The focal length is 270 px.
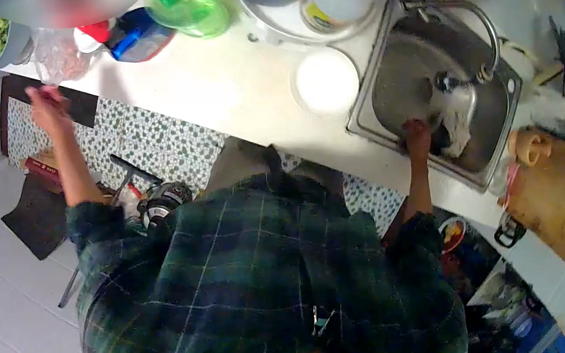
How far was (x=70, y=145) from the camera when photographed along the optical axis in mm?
347

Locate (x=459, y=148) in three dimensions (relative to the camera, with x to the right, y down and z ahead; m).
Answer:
(0.611, -0.087, 0.762)

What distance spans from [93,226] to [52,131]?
0.183m

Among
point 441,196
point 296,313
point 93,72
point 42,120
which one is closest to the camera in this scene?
point 296,313

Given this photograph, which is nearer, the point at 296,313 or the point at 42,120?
the point at 296,313

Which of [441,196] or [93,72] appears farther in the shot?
[441,196]

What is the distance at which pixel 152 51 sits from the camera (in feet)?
1.493

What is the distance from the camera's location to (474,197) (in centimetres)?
67.3

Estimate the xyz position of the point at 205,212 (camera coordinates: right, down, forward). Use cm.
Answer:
(-10.0, 4.8, 33.7)

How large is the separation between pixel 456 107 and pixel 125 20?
0.963 m

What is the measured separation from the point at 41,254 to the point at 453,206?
5.599ft

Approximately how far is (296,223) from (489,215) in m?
0.769

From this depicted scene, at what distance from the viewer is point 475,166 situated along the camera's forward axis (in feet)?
2.497

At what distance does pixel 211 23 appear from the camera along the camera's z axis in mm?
462

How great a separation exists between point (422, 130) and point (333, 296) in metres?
0.486

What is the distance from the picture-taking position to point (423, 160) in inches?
22.12

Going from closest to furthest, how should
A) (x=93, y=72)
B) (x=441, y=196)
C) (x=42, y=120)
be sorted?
(x=42, y=120) < (x=93, y=72) < (x=441, y=196)

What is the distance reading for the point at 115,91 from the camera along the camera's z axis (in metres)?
0.527

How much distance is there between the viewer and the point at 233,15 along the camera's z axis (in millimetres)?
466

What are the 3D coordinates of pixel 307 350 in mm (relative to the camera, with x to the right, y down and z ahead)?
(24, 134, 173)

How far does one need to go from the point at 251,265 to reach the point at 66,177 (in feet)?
1.130

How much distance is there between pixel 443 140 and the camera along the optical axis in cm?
76.6
